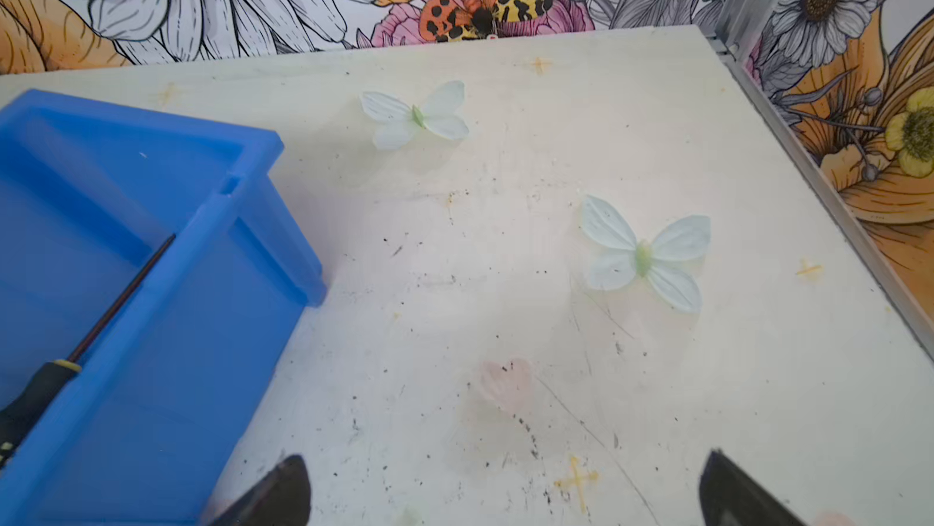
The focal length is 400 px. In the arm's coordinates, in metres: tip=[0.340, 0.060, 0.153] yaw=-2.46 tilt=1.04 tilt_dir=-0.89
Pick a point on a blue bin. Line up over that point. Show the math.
Blue bin: pixel (77, 180)
Spot straight below the gripper: (507, 495)
Gap right in the picture ≈ -0.267 m
Gap up in the picture ≈ 0.151 m
Picture right, in the arm's axes = (cos(yaw), sin(yaw)) = (cos(-2.46), sin(-2.46)) = (-0.777, -0.630)
Picture up, in the arm's axes = (-sin(yaw), cos(yaw)) = (0.630, -0.777)
Move = gap right × picture right + gap up × picture up = -0.267 × (-0.777, -0.630) + 0.151 × (0.630, -0.777) = (0.303, 0.051) m
New position = tip + move = (0.340, 0.060) + (0.303, 0.051) = (0.643, 0.111) m
Length of the move = √(0.303² + 0.051²) = 0.307 m
Lined up before the move (within 0.02 m)? 0.307 ≥ 0.02, so no
